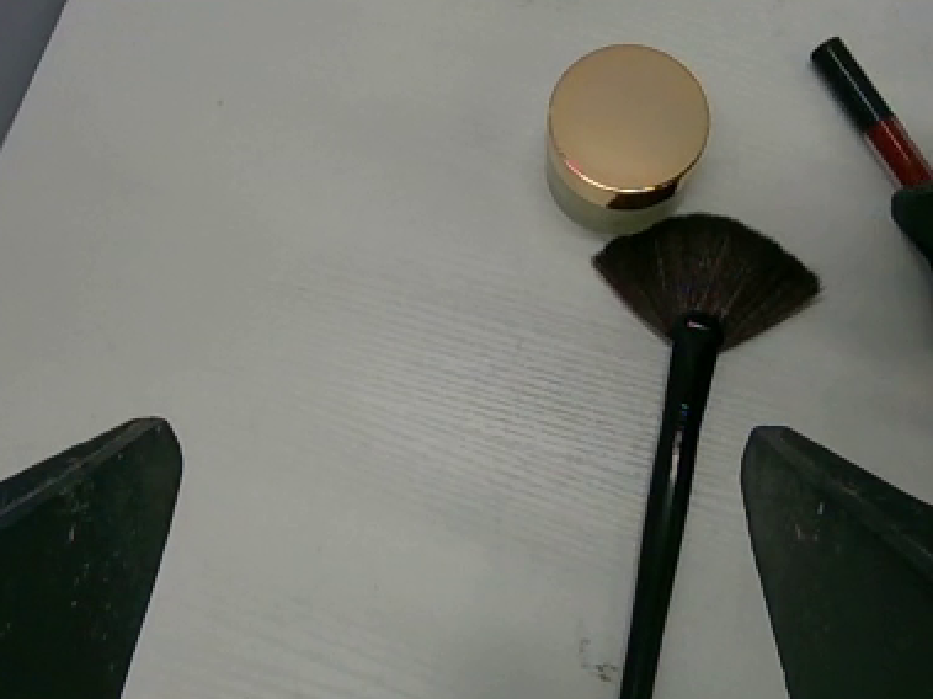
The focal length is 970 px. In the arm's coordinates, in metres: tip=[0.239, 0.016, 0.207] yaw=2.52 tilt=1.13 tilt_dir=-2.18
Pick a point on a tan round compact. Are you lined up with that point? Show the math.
Tan round compact: pixel (628, 109)
Where the gripper would land if it went straight down: (497, 518)
Gap right in the image ≈ 0.044 m
Gap up in the image ≈ 0.132 m
Image right, in the arm's axes = (cos(yaw), sin(yaw)) = (cos(2.52), sin(2.52)) = (-0.813, 0.582)
Image up, in the arm's axes = (-sin(yaw), cos(yaw)) = (-0.582, -0.813)
Move = gap right × image right + gap up × image up = 0.044 × (-0.813, 0.582) + 0.132 × (-0.582, -0.813) = (-0.113, -0.082) m
Goal = tip + move = (0.239, 0.016) + (-0.113, -0.082) = (0.126, -0.066) m
Distance to move = √((-0.113)² + (-0.082)²) = 0.140 m
Lined up (within 0.02 m)? 0.140 ≥ 0.02, so no
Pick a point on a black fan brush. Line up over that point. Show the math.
Black fan brush: pixel (710, 281)
Where the gripper would land if it went straight down: (497, 518)
Gap right in the image ≈ 0.075 m
Gap up in the image ≈ 0.084 m
Image right, in the arm's axes = (cos(yaw), sin(yaw)) = (cos(2.52), sin(2.52)) = (-0.813, 0.582)
Image up, in the arm's axes = (-sin(yaw), cos(yaw)) = (-0.582, -0.813)
Move = gap right × image right + gap up × image up = 0.075 × (-0.813, 0.582) + 0.084 × (-0.582, -0.813) = (-0.110, -0.025) m
Goal = tip + move = (0.239, 0.016) + (-0.110, -0.025) = (0.129, -0.009) m
Distance to move = √((-0.110)² + (-0.025)²) = 0.113 m
Lined up already (within 0.02 m)? 0.113 ≥ 0.02, so no
